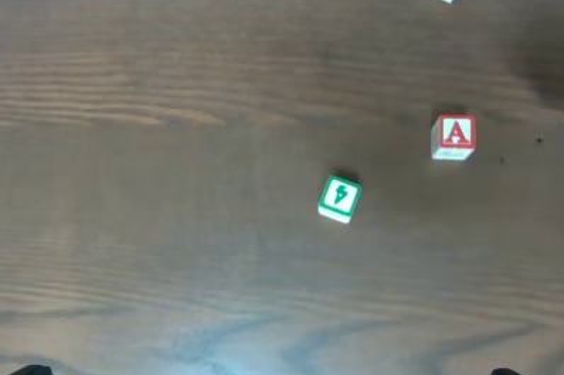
Is the red-edged block's width bigger than 1.6 centimetres? Write 1 for yes and 0 for no.
Answer:
1
What's the distance from my viewpoint to the red-edged block?
Answer:
39.0 centimetres
